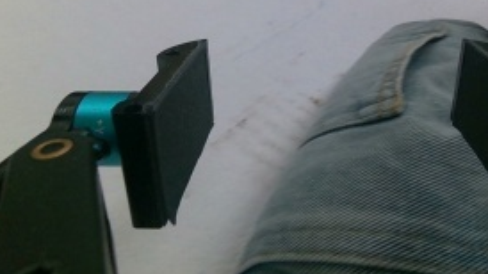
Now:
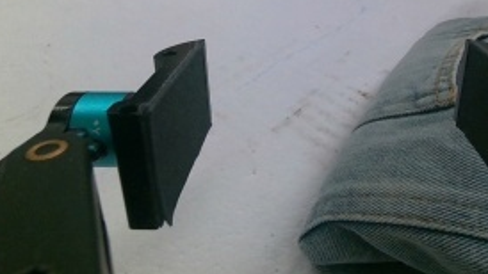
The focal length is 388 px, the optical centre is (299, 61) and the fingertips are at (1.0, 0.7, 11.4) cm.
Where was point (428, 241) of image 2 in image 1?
out of view
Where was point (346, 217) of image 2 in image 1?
[278, 258]
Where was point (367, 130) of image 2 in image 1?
[314, 144]
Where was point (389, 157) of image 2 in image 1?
[325, 180]
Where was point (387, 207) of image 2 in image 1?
[321, 242]
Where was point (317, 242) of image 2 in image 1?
out of view
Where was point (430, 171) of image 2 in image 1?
[369, 195]
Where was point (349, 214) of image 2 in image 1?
[282, 253]
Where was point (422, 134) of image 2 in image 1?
[363, 149]
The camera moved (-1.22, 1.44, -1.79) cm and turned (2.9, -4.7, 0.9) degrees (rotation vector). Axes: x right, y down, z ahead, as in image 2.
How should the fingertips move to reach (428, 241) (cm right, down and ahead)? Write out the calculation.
In image 1: out of view, so can't triangulate
Depth ≈ 12.2 cm
Right of the camera = (x - centre x) * depth / focal length = (428 - 299) * 12.2 / 388 = 4.1 cm
Down from the camera = (y - centre y) * depth / focal length = (241 - 61) * 12.2 / 388 = 5.7 cm
From the fingertips = (right, down, depth) - fingertips = (4.1, 5.7, 12.2) - (1.0, 0.7, 11.4) = (3.1, 5.0, 0.8) cm
Between the fingers? no
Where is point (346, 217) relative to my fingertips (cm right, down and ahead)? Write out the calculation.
In image 1: (278, 258)
Lens distortion: small
With the camera's turn undone = (278, 258) rotated by (-2.9, 4.7, -0.9) degrees = (313, 283)
Parallax in y = 283 - 217 = 66 px
Pixels from centre = 283 - 61 = 222 px
Depth = (focal length * move down - pixels from centre * move ahead) / parallax = (388 * 1.44 - 222 * (-1.79)) / 66 = (558.72 - (-397.38)) / 66 = 956.1 / 66 = 14.5 cm
Right of the camera = (x - centre x) * depth / focal length = (346 - 299) * 14.5 / 388 = 1.8 cm
Down from the camera = (y - centre y) * depth / focal length = (217 - 61) * 14.5 / 388 = 5.8 cm
From the fingertips = (right, down, depth) - fingertips = (1.8, 5.8, 14.5) - (1.0, 0.7, 11.4) = (0.8, 5.1, 3.1) cm
Between the fingers? no
